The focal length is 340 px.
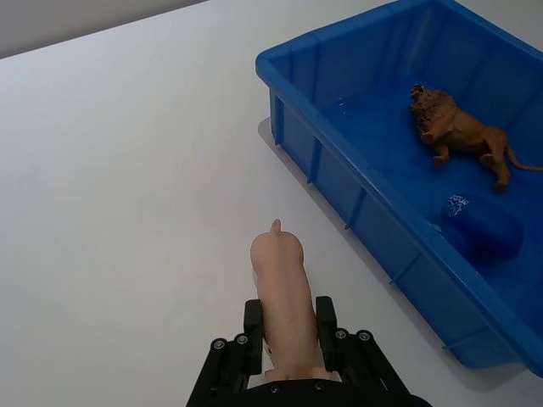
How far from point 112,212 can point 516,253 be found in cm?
26.8

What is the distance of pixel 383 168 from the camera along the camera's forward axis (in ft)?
0.840

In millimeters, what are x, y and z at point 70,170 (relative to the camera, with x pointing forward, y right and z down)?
(259, -158, -22)

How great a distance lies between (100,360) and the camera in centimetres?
19.2

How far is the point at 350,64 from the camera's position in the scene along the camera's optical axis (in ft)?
0.873

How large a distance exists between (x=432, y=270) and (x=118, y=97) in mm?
291

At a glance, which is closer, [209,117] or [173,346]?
[173,346]

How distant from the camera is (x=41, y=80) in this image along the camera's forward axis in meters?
0.310

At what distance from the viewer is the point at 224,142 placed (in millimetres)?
283

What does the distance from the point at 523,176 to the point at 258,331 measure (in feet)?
0.793

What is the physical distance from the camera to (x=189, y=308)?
0.692 feet

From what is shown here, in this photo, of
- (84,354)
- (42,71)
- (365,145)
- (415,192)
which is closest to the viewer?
(84,354)

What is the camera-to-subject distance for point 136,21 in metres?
0.369

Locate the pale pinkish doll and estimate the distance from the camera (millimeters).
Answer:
(282, 308), 165 millimeters

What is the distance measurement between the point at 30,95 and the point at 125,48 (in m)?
0.101

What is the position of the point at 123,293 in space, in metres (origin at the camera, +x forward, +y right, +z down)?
(0.213, -0.096, 0.061)

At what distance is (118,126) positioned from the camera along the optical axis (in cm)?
28.6

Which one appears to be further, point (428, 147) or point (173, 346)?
point (428, 147)
